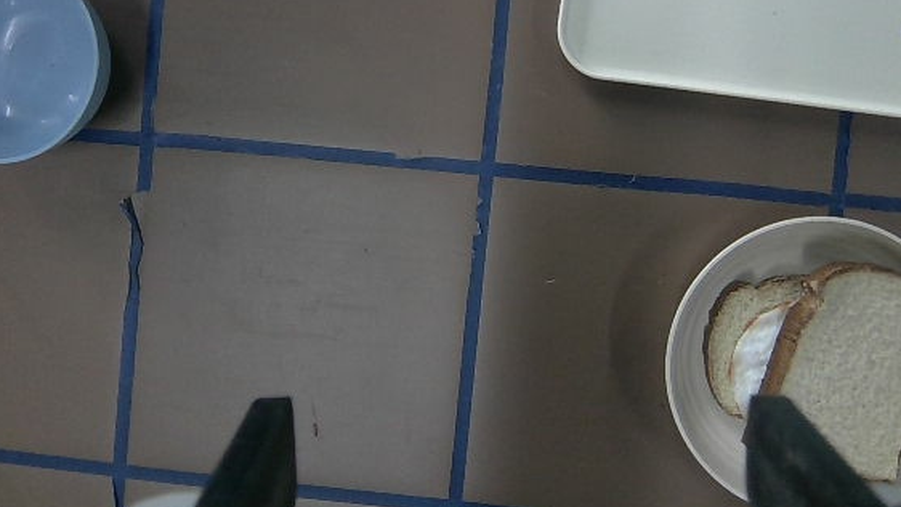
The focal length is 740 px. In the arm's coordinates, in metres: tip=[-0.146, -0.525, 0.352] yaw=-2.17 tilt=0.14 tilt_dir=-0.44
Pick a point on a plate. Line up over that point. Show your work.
Plate: pixel (795, 246)
Where the gripper would land: (491, 246)
Offset right in the picture: about 0.206 m
Offset up in the picture: about -0.004 m
Picture right, in the arm's axes = (cos(yaw), sin(yaw)) = (cos(-2.17), sin(-2.17)) = (-0.564, -0.826)
Picture up, in the arm's axes = (-sin(yaw), cos(yaw)) = (0.826, -0.564)
Move = offset right * picture right + offset up * picture up = 0.206 * (-0.564, -0.826) + (-0.004) * (0.826, -0.564) = (-0.119, -0.168) m
Goal = tip + move = (-0.146, -0.525) + (-0.119, -0.168) = (-0.265, -0.693) m
Length of the move = sqrt((-0.119)^2 + (-0.168)^2) = 0.206 m
Lined up already (within 0.02 m)? 0.206 >= 0.02, so no
